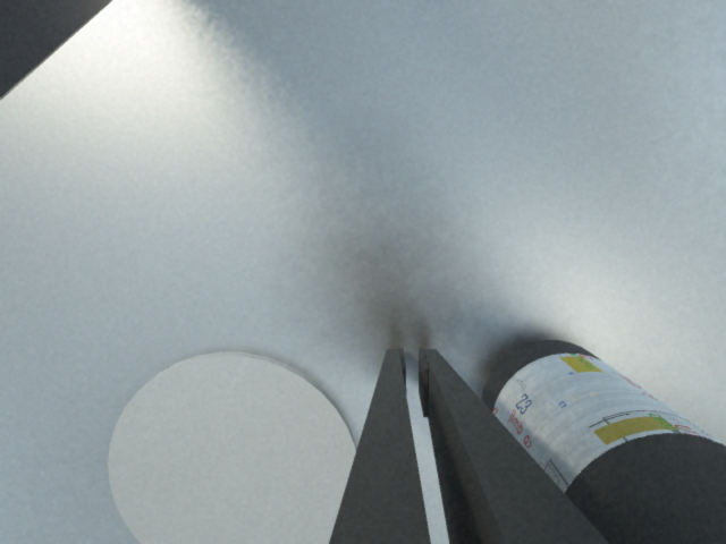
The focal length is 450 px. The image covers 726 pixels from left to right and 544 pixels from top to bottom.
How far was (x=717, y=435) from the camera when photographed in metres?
0.17

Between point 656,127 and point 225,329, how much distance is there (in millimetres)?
167

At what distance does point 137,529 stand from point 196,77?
17.1 centimetres

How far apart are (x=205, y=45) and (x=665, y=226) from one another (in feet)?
0.56

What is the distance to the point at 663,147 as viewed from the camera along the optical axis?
0.504ft

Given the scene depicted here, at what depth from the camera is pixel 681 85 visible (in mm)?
150

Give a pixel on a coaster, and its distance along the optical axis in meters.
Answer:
[230, 455], 0.170 meters

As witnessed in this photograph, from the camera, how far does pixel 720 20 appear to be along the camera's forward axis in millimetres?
147

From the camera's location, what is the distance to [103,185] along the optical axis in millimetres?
158

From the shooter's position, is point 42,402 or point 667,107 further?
point 42,402

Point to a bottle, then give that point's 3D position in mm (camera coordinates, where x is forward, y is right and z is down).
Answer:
[611,445], at (100, 55, 39)

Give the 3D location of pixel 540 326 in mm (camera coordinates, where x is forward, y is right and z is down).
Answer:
(164, 65, 20)

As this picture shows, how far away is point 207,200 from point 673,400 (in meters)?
0.19

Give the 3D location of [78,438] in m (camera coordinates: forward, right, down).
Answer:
(0.174, -0.110, 0.064)

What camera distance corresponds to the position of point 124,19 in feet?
0.49

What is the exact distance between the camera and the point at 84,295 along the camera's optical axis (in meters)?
0.17

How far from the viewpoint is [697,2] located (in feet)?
0.48
